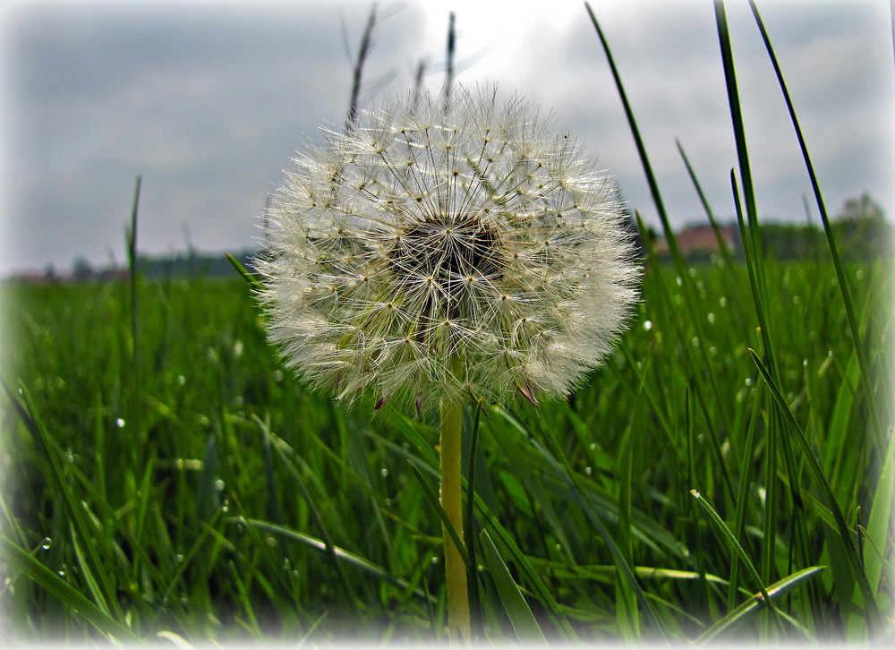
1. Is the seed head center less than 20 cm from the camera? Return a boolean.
True
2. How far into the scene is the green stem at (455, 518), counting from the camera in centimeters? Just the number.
8.4
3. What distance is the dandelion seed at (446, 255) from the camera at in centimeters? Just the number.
9.7
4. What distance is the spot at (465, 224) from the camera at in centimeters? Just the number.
10.0
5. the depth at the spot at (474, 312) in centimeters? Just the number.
9.5
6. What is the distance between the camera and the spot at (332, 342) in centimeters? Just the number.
9.7
